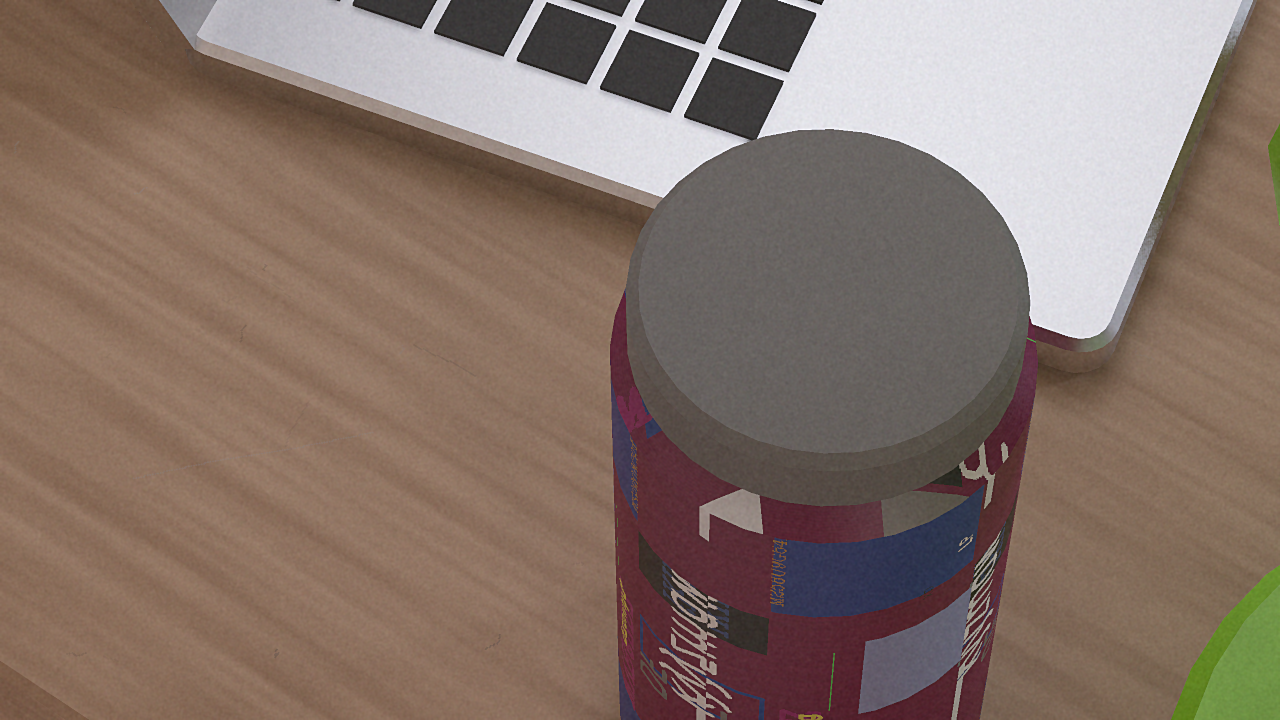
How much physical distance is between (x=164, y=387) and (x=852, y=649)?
19.4cm

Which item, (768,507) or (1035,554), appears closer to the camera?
(768,507)

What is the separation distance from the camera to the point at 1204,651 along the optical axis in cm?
66.1

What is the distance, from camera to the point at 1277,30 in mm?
773

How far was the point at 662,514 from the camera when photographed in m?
0.578

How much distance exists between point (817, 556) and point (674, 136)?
19.8cm

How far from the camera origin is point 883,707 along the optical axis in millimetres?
616

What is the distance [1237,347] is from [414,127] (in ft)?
0.577

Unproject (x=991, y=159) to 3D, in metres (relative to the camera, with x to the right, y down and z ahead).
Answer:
(0.073, -0.041, 0.742)

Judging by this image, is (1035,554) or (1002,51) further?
(1002,51)

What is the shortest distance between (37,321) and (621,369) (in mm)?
202

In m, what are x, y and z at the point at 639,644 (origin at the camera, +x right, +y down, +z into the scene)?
(0.000, 0.050, 0.630)

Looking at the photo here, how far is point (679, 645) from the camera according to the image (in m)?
0.611

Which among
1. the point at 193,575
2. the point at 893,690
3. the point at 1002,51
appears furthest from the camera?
the point at 1002,51

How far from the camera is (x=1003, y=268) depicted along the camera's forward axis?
1.847 feet

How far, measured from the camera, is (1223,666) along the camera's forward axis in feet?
2.151

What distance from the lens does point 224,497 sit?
0.715 m

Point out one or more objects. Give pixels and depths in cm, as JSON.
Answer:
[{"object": "jar", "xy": [817, 436], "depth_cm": 54.8}]
